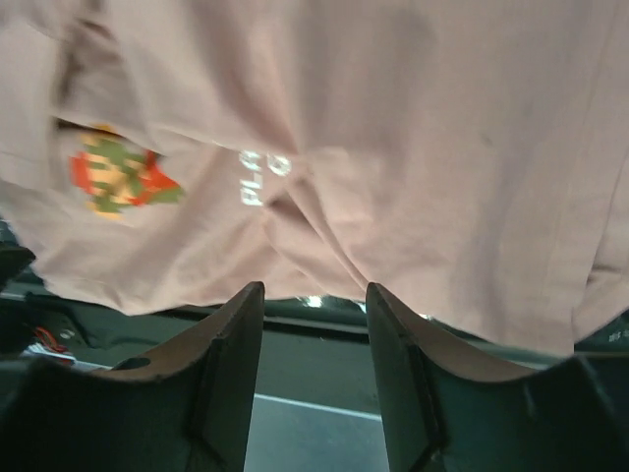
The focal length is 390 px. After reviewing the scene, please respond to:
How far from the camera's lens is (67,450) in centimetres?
3.9

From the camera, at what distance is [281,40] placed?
8.00 inches

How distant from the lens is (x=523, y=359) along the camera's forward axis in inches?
13.30

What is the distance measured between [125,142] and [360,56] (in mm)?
178

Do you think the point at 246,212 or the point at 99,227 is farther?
the point at 99,227

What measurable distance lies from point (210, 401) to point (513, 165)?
0.227 m

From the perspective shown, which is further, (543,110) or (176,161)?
(176,161)

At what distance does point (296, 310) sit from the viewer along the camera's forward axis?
37.4 centimetres

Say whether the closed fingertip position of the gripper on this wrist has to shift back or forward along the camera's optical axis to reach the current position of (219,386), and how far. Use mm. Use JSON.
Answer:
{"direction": "back", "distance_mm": 66}

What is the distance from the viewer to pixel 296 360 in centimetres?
41.8

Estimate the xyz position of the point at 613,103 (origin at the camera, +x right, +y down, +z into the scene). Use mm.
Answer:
(160, -74, 206)

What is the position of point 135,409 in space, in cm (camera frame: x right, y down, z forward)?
(-2.3, 2.2, 4.9)

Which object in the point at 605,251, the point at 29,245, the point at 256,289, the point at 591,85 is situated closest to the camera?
the point at 256,289

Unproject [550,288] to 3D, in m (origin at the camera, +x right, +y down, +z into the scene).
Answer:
(0.174, 0.036, 0.285)

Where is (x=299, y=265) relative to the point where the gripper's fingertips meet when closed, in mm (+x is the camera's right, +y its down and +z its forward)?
(-13, 1, 153)

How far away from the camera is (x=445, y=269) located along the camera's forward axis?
10.49 inches

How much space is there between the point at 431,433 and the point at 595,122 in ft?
0.733

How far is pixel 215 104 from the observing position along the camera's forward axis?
22.7cm

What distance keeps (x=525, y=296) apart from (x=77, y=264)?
1.377ft

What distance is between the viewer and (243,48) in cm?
22.2

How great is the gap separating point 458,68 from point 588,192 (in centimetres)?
11.4

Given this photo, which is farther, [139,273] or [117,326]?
[117,326]

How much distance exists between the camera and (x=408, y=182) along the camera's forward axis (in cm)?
23.6

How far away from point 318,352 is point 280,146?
245mm

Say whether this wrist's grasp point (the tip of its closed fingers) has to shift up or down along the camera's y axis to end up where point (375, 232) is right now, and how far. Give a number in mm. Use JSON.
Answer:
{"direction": "up", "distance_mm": 24}

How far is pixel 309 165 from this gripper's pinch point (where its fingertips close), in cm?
10.6

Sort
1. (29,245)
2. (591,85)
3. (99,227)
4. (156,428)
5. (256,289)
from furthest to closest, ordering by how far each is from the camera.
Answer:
(29,245) → (99,227) → (591,85) → (256,289) → (156,428)
